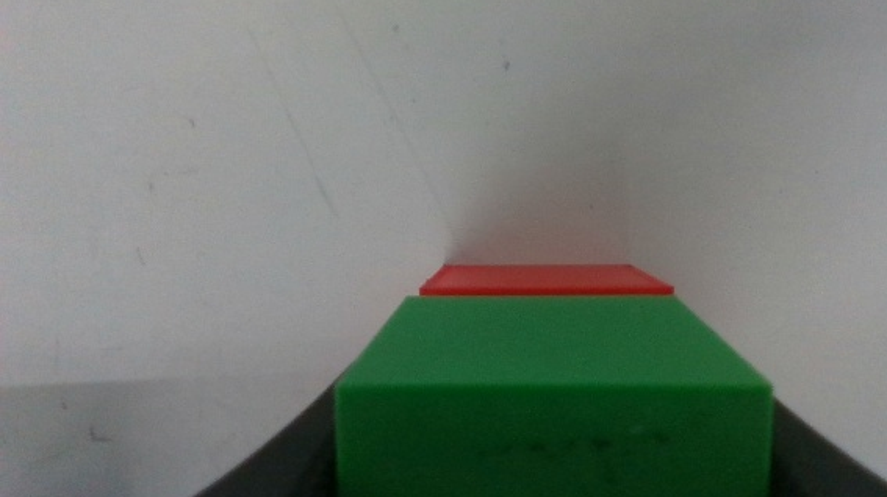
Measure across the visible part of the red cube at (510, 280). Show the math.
Real size ~ 5.8 cm
Edges: (427, 280), (660, 280)
Size in pixels = 660 - 427 = 233 px
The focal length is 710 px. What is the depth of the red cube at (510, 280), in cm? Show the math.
Distance = focal length * real size / size in pixels = 710 * 5.8 / 233 = 17.7 cm
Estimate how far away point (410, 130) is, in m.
0.182
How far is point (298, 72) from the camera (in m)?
0.181
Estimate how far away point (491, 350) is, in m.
0.106
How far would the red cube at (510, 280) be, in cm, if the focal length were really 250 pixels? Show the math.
Distance = focal length * real size / size in pixels = 250 * 5.8 / 233 = 6.2 cm
